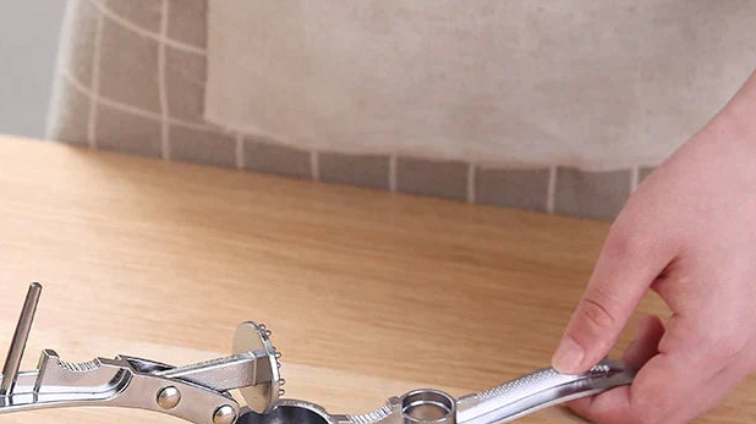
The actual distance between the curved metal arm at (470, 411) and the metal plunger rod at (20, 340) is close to 15.2 centimeters.
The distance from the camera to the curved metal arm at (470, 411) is 69.8 centimeters.
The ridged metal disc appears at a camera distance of 66.6 centimeters.
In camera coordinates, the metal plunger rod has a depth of 64.4 centimeters.
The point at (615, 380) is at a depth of 72.8 centimeters.
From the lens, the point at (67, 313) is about 78.7 centimeters away.
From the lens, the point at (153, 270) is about 81.8 centimeters away.
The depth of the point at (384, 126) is 85.7 centimeters.
